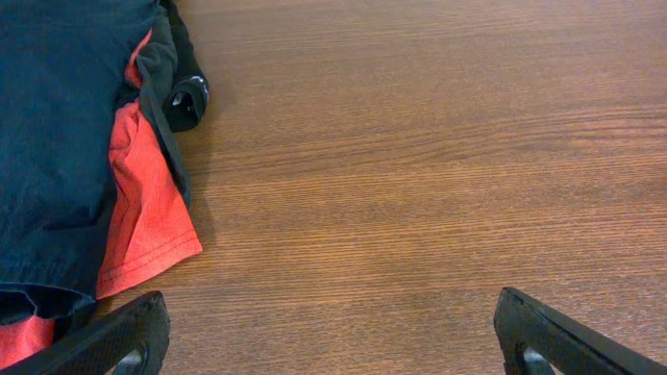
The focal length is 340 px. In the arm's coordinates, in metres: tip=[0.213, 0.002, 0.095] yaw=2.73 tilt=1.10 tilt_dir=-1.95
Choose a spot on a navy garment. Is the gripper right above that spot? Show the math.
Navy garment: pixel (52, 124)
Spot straight below the gripper: (343, 370)
Gap right in the image: about -0.203 m
Gap up in the image: about 0.147 m
Image right, in the arm's axes = (cos(yaw), sin(yaw)) = (cos(2.73), sin(2.73)) = (-0.916, 0.400)
Image up, in the arm's axes = (-sin(yaw), cos(yaw)) = (-0.400, -0.916)
Move = gap right * image right + gap up * image up = -0.203 * (-0.916, 0.400) + 0.147 * (-0.400, -0.916) = (0.127, -0.216) m
Goal = tip + move = (0.213, 0.002) + (0.127, -0.216) = (0.340, -0.214) m
Distance to move = sqrt(0.127^2 + (-0.216)^2) = 0.251 m
Lined up (within 0.02 m)? 0.251 >= 0.02, so no
